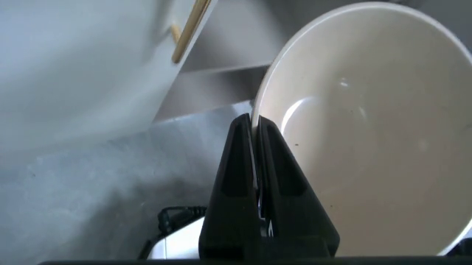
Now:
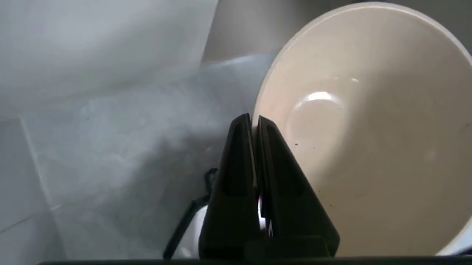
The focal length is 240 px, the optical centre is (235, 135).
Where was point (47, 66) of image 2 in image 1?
[38, 128]
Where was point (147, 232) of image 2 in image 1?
out of view
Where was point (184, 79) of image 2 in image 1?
[134, 135]
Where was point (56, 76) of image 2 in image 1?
[37, 135]
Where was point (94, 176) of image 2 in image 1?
[37, 233]
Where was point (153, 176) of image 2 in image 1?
[102, 227]
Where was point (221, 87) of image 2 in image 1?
[167, 141]
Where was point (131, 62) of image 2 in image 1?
[101, 123]
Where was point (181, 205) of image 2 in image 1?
[130, 253]
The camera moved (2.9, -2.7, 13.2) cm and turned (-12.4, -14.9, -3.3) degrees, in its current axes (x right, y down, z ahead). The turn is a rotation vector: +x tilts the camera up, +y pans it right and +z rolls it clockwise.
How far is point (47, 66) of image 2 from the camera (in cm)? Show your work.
In image 1: (38, 128)
Lens distortion: small
Without the rotation = (38, 128) rotated by (12.4, 14.9, 3.3) degrees = (124, 71)
Disparity in x = 124 - 47 = 77 px
Pixels from centre = 124 - 235 = -111 px
Depth = (focal length * move right - pixels from centre * move ahead) / disparity = (240 * 2.9 - (-111) * 13.2) / 77 = (696 - (-1465.2)) / 77 = 2161.2 / 77 = 28.1 cm
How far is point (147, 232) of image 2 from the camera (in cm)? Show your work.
In image 1: out of view, so can't triangulate
Depth ≈ 65.5 cm
